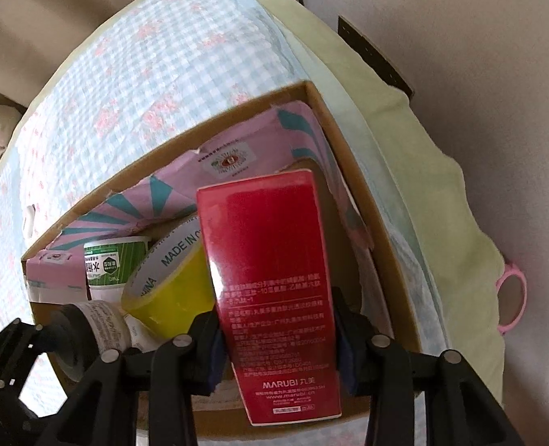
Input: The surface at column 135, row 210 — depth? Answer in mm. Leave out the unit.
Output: 160
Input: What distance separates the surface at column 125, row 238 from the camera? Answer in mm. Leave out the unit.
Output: 173
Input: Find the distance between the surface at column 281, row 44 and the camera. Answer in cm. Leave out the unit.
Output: 20.5
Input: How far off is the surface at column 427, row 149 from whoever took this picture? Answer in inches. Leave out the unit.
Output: 7.8
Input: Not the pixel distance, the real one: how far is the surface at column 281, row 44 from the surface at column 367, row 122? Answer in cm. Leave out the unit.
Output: 11.9
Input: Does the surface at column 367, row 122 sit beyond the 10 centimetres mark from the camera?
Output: Yep.
